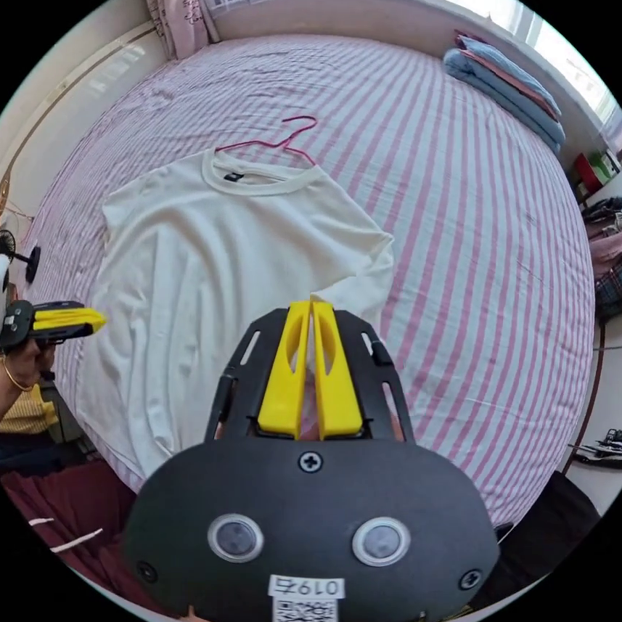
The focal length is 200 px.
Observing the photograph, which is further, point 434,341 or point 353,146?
point 353,146

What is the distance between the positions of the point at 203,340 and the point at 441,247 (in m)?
0.37

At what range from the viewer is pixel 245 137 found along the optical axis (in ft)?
1.02

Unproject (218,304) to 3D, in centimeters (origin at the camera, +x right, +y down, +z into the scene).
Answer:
(-12.6, -0.8, 25.8)

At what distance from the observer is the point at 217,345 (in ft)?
0.82

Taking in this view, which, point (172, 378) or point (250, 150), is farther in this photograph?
point (250, 150)

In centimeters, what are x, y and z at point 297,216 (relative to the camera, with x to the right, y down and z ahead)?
(-1.9, -13.4, 26.9)

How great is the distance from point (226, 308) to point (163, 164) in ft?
1.41

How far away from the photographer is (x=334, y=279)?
0.25 m

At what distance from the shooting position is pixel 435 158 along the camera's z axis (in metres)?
0.28

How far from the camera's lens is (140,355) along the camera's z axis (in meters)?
0.25

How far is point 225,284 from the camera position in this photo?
0.856 feet

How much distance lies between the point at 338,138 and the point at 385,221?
198mm

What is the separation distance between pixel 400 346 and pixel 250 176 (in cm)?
35.0

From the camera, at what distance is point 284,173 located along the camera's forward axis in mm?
285

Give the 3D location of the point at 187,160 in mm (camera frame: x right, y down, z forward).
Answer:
(-270, -324, 317)

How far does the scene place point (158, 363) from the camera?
25.1 cm

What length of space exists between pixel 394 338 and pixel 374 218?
0.568 feet

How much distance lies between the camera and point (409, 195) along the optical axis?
0.27 m

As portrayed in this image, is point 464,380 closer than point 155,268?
Yes

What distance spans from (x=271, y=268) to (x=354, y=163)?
0.761 ft
